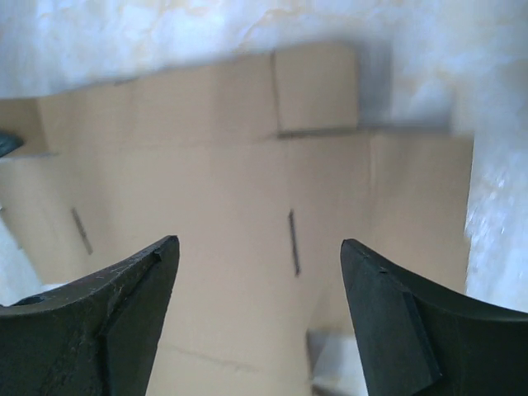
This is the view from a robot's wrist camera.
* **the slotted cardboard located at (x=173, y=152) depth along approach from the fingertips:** 14.6 cm.
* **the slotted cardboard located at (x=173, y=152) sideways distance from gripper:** 7.9 cm to the left.
